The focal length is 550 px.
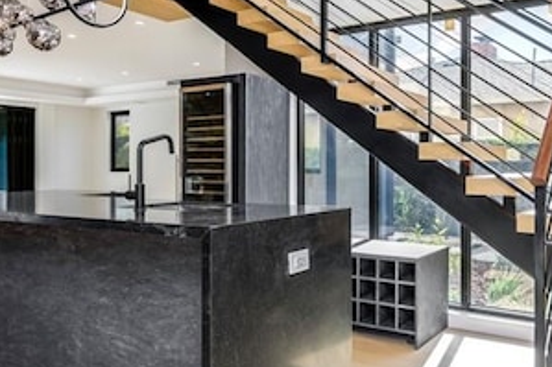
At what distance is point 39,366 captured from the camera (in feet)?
9.14

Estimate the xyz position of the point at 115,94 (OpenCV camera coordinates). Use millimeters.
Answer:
(-2823, -1590, 10026)

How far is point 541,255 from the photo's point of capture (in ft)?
7.85

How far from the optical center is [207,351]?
6.21 feet

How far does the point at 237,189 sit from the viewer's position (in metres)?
5.30

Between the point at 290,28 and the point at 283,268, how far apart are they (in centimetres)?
226

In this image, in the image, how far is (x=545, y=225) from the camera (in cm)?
245

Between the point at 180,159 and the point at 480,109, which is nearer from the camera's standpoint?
the point at 480,109

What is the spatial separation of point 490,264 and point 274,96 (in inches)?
103

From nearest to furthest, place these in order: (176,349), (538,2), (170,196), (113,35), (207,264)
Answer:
(207,264) < (176,349) < (538,2) < (113,35) < (170,196)

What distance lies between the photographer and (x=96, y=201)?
3.10 m

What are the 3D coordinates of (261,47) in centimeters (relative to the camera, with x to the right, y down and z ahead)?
(-9, -98, 393)

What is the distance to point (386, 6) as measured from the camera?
4668mm

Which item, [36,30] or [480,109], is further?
[480,109]

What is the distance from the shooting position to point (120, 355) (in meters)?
2.43

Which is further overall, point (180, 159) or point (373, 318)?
point (180, 159)

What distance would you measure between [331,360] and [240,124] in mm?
3193

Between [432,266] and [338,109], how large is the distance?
1.51 meters

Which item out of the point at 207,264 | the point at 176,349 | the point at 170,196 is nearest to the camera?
the point at 207,264

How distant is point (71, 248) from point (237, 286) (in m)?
1.01

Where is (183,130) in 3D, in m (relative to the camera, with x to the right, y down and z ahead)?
(-0.96, -0.58, 5.95)

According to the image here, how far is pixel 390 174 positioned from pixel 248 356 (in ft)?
10.6

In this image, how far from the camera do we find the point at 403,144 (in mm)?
3267
